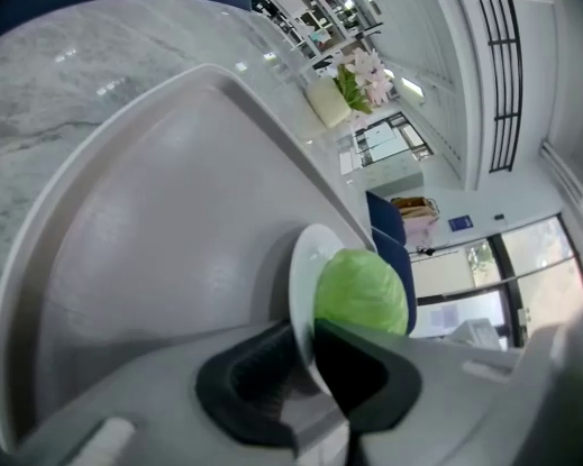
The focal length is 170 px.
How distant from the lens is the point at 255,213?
0.130 metres

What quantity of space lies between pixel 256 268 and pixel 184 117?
118mm

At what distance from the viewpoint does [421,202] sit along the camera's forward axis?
276.8 cm

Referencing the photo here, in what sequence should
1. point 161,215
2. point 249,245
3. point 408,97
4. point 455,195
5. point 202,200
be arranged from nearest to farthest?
point 161,215 < point 202,200 < point 249,245 < point 455,195 < point 408,97

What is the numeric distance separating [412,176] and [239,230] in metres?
4.487

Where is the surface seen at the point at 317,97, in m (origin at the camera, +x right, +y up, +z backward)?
(0.059, 0.332, -0.348)

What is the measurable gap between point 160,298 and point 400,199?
3.819m

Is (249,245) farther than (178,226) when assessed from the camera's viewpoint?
Yes

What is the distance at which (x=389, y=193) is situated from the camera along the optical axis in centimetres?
387.4

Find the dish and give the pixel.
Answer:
(302, 279)

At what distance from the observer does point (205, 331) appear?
90mm

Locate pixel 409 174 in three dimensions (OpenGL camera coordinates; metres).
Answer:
(2.724, 1.382, -3.340)

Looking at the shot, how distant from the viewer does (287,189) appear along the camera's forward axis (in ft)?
0.551

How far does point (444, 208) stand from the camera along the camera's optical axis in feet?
9.452

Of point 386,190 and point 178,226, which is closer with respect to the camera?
point 178,226

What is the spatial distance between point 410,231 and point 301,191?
12.100ft

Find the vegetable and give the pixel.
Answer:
[361,290]

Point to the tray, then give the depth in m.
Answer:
(157, 234), 0.074 m

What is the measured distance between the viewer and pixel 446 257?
269.8cm

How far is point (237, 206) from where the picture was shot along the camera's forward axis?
118mm
